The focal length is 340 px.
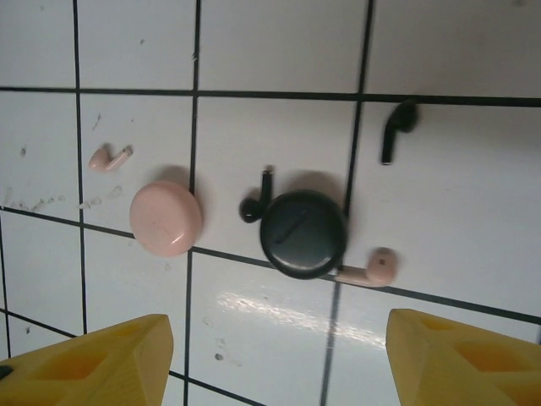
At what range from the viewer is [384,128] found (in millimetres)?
169

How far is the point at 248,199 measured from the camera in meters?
0.199

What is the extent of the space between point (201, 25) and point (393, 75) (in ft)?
0.379

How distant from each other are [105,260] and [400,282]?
8.31 inches

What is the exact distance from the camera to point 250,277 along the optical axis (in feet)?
0.694

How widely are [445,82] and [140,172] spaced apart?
191 millimetres

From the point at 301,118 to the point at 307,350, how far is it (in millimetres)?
139

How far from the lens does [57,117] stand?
0.251m

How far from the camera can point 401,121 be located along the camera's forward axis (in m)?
0.160

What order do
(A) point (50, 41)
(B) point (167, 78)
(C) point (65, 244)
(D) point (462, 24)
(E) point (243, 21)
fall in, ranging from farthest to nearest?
(C) point (65, 244)
(A) point (50, 41)
(B) point (167, 78)
(E) point (243, 21)
(D) point (462, 24)

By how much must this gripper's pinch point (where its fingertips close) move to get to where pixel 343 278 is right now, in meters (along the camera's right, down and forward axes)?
(0.039, 0.006, 0.094)

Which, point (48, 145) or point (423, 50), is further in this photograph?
point (48, 145)

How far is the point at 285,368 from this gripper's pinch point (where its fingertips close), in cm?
13.8

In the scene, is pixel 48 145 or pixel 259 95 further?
pixel 48 145

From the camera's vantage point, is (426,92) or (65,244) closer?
(426,92)

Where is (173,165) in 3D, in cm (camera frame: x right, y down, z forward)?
(-6.4, -2.7, 22.0)

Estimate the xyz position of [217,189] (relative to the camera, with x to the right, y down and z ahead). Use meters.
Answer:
(-0.033, -0.010, 0.211)

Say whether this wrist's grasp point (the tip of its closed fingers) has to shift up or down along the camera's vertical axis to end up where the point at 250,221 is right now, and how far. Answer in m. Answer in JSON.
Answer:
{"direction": "up", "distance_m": 0.026}

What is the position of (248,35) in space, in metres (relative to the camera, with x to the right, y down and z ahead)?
(-0.013, -0.097, 0.189)

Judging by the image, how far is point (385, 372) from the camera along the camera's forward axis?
19.0cm

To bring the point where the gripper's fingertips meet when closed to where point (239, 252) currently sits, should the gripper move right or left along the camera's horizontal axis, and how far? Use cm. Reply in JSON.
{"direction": "left", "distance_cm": 2.1}

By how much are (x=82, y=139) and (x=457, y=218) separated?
252 mm

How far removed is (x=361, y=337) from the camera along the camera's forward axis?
19.1cm

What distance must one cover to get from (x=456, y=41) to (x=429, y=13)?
0.018 m

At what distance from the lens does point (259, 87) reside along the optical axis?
191mm

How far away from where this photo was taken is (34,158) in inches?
10.50

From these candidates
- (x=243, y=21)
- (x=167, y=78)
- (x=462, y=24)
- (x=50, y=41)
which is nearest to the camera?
(x=462, y=24)
